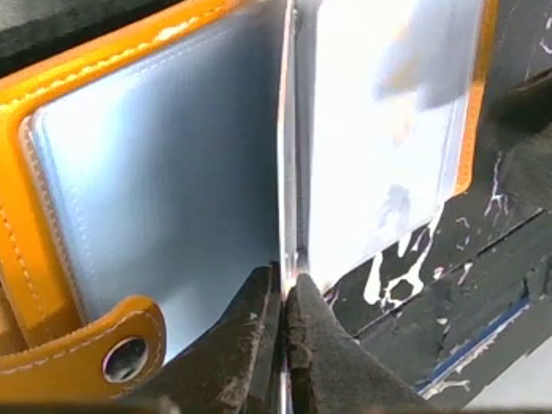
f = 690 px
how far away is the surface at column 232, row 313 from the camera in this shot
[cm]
It's 11.2 centimeters away.
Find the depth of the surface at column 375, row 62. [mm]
Close to 170 millimeters.
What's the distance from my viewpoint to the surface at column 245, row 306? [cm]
About 11.5 centimeters from the camera.
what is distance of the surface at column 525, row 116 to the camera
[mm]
It's 178 millimeters away.
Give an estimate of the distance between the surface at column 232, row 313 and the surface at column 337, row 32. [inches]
2.9 inches or so.
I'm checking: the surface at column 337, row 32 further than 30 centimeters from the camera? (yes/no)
no
